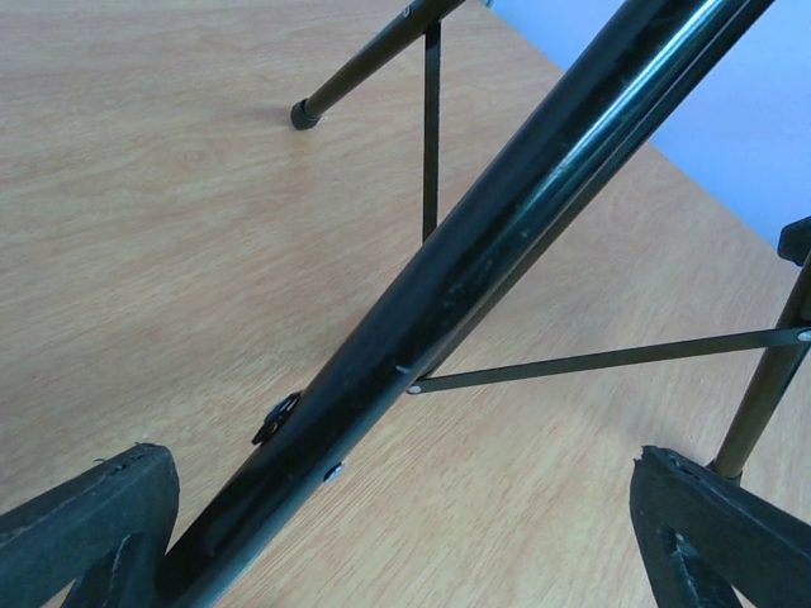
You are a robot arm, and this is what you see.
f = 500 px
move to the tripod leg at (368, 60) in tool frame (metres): left: 0.023; up: 0.072; forward: 0.229
